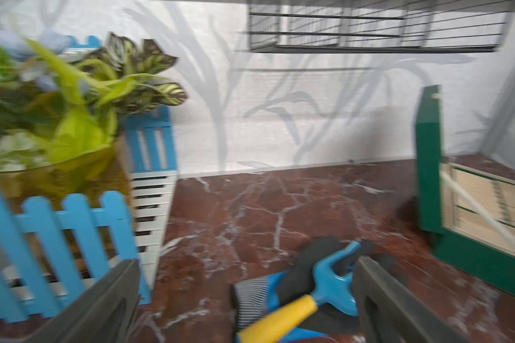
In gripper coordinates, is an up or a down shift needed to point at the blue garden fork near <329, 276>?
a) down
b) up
a
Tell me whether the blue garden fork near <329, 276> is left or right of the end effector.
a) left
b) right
b
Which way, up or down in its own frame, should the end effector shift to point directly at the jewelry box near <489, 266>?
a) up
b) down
b
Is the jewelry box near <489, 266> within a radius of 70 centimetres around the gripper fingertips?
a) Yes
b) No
a
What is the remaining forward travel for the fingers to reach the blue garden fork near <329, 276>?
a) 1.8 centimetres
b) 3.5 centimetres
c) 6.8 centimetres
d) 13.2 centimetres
d
